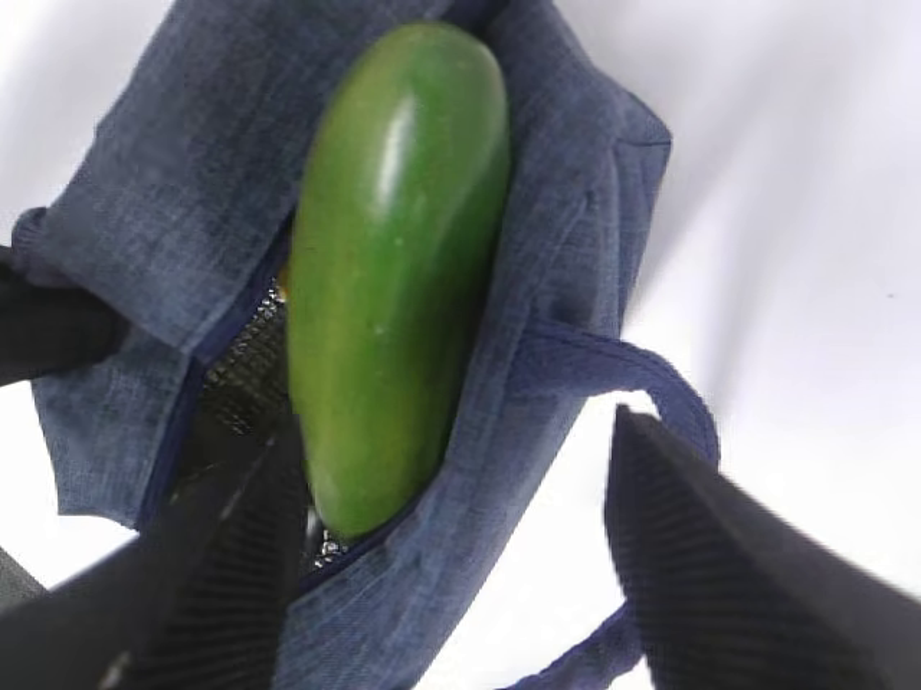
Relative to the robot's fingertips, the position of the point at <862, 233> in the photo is higher.
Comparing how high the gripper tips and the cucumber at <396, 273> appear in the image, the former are lower.
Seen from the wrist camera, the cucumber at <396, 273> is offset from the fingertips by 1 cm to the left.
